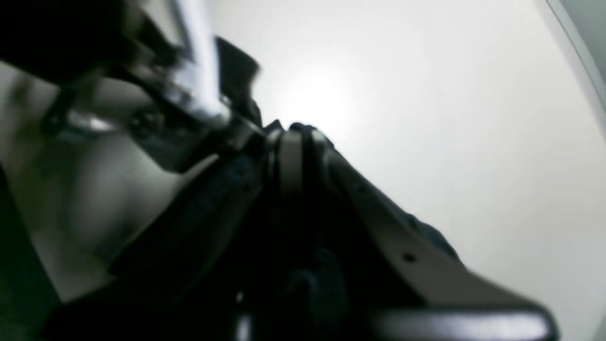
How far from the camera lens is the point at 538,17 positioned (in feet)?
1.25

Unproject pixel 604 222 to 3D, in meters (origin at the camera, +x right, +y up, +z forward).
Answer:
(0.417, -0.072, 0.351)

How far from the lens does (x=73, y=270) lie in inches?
6.56

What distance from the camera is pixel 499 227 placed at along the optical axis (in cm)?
28.8

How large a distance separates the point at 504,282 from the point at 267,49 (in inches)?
13.47

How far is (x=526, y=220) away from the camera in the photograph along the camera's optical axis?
303 millimetres

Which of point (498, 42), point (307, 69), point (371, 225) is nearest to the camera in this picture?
point (371, 225)

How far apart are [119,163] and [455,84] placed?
0.35 meters

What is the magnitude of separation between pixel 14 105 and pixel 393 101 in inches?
12.07

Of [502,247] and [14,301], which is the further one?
[502,247]

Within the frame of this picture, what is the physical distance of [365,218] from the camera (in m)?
0.07

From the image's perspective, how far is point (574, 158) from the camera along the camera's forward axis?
35.3 centimetres

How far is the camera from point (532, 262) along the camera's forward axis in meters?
0.29

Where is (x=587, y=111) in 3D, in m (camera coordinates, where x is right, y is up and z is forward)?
(0.427, 0.089, 0.383)

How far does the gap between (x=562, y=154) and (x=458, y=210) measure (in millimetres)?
208

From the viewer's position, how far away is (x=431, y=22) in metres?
0.31

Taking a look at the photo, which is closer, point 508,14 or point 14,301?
point 14,301

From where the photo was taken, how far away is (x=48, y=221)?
0.17 m

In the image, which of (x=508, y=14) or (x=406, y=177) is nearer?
(x=406, y=177)

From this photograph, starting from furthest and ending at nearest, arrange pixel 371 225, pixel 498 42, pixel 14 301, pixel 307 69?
pixel 498 42
pixel 307 69
pixel 14 301
pixel 371 225

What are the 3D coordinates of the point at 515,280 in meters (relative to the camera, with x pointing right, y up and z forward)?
(0.232, -0.121, 0.282)

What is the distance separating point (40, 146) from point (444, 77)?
1.228 feet

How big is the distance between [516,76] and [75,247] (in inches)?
19.65
